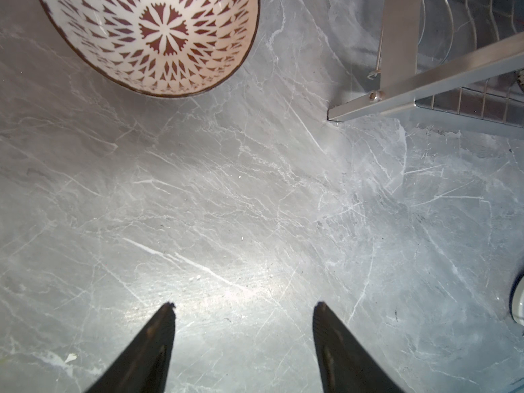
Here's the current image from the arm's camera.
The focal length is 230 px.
Question: Sideways move to line up with the white lattice-patterned bowl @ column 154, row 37, please. In cm, please. A rough figure will do.
Answer: left by 7

Question: How far forward must the end effector still travel before its fingertips draw level with the white lattice-patterned bowl, in cm? A rough figure will do.
Answer: 13

Question: In the image, to point at the white lattice-patterned bowl, up or down for the end effector?
Answer: up

